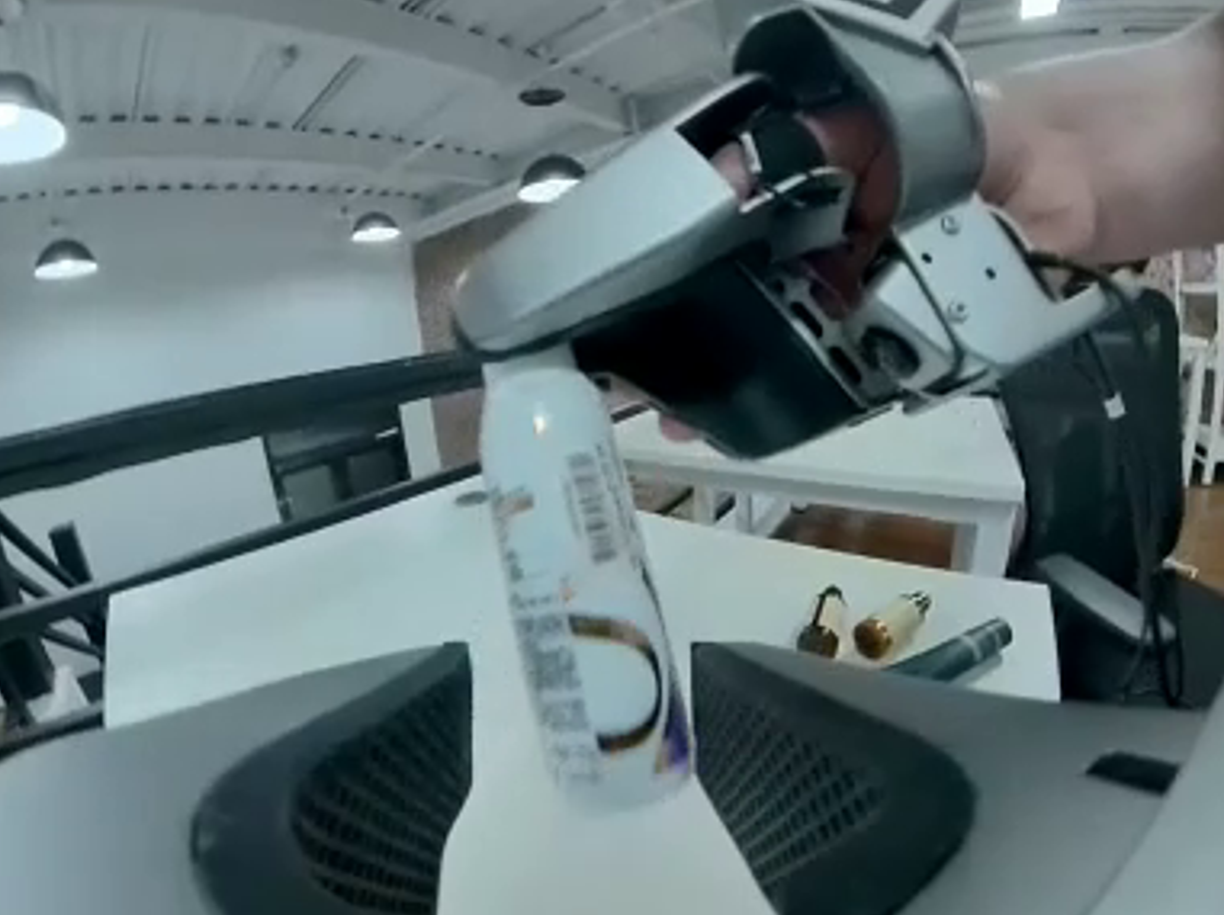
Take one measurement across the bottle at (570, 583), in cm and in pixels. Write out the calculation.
Physical span ≈ 3.7 cm
Opposite edges: (508, 599), (642, 565)
Span in the image = sqrt((642 - 508)^2 + (599 - 565)^2) = 138 px
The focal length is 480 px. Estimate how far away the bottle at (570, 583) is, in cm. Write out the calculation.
Distance = focal length * physical span / span in the image = 480 * 3.7 / 138 = 12.9 cm
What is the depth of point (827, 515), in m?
2.293
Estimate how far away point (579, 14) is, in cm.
268.8
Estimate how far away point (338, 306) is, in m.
5.747
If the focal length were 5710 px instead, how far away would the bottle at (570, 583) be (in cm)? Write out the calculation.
Distance = focal length * physical span / span in the image = 5710 * 3.7 / 138 = 153.1 cm
